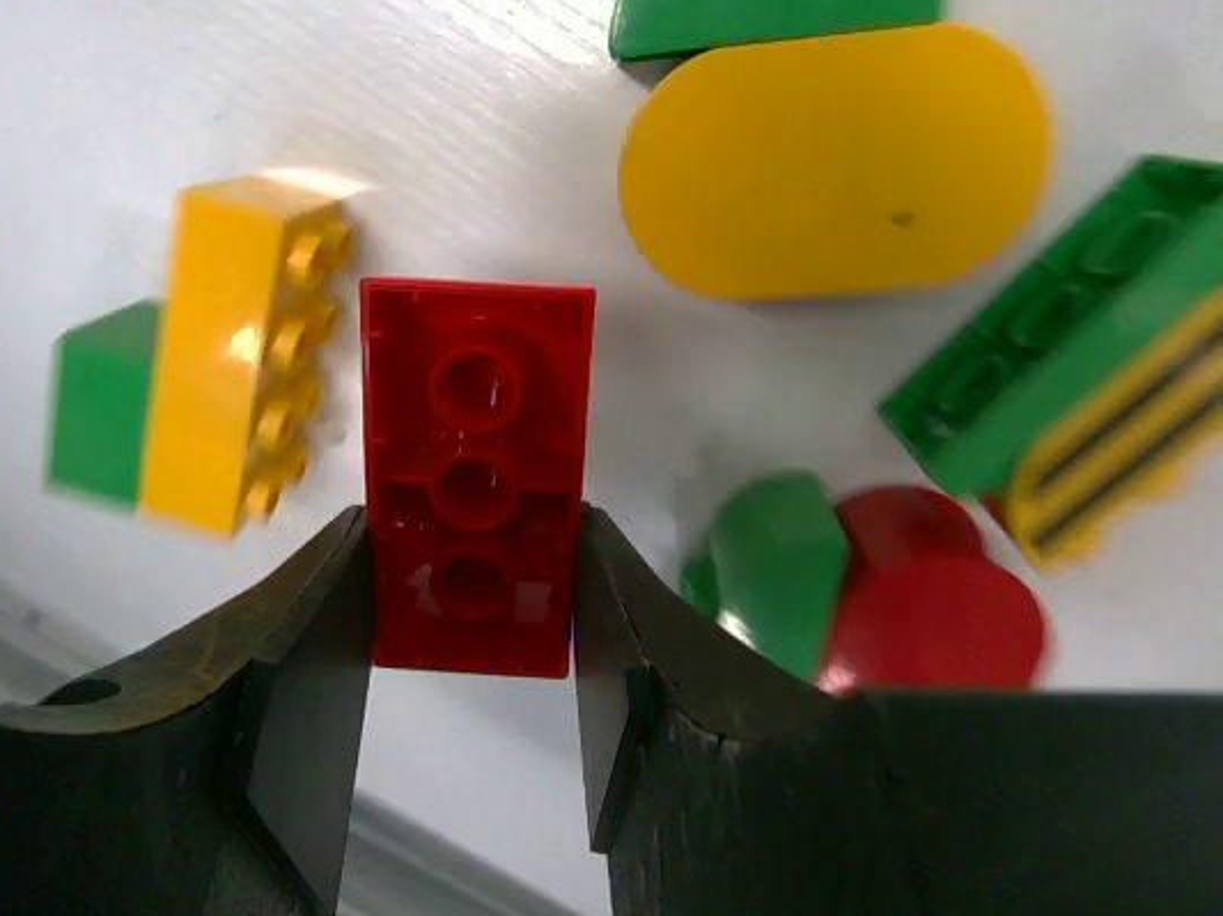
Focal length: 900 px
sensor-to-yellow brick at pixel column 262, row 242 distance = 15.0 cm
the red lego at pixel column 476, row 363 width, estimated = 3.1 cm
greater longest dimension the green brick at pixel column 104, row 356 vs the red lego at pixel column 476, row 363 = the red lego
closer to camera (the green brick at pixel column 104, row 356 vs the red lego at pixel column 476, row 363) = the red lego
